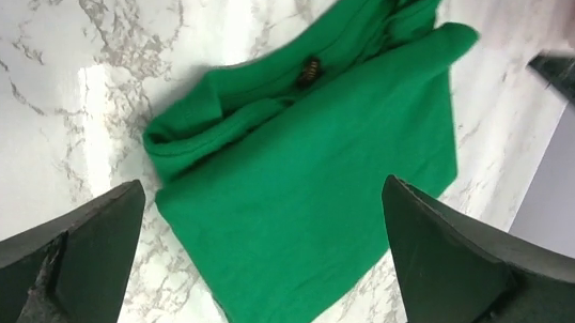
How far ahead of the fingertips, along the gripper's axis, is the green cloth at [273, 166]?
approximately 4.4 cm
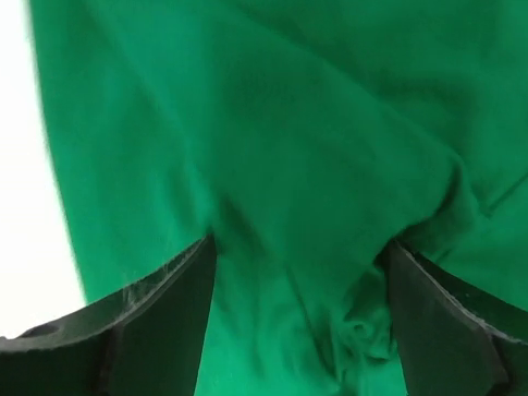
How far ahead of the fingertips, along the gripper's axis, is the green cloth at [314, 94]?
approximately 2.4 cm
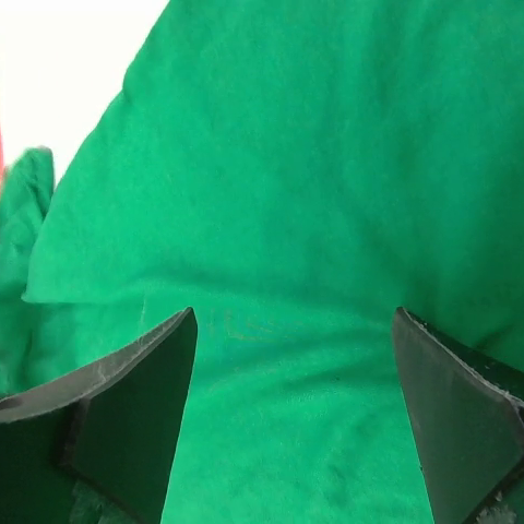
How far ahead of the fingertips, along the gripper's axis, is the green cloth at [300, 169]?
approximately 5.6 cm
